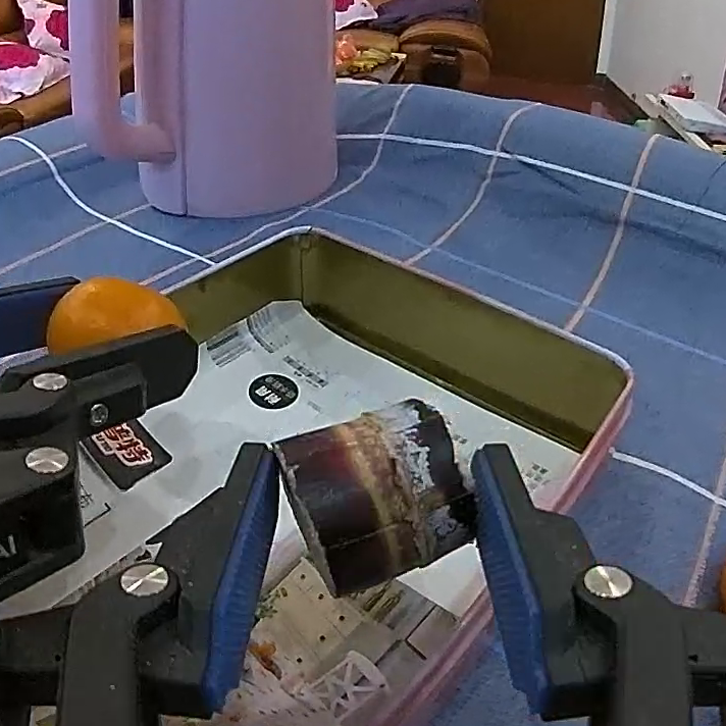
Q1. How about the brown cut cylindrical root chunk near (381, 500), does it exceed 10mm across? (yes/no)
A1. Yes.

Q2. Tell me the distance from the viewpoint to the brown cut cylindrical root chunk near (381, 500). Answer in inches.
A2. Around 4.1in.

